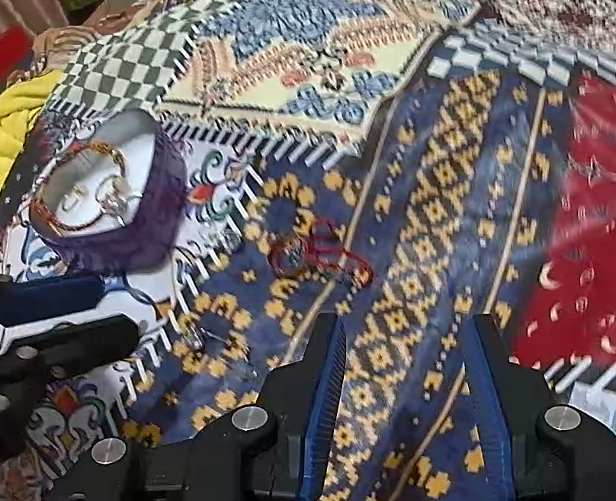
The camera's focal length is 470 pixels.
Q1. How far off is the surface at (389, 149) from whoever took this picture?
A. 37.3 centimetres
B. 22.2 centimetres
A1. B

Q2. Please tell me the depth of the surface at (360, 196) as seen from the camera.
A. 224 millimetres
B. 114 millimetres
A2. A

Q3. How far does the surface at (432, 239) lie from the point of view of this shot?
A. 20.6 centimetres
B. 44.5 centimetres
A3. A

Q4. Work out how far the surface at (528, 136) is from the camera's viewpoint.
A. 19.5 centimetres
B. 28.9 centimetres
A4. A

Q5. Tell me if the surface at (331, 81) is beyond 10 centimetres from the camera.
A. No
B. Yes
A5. B

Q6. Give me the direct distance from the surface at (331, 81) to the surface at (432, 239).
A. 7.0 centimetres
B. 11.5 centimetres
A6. B

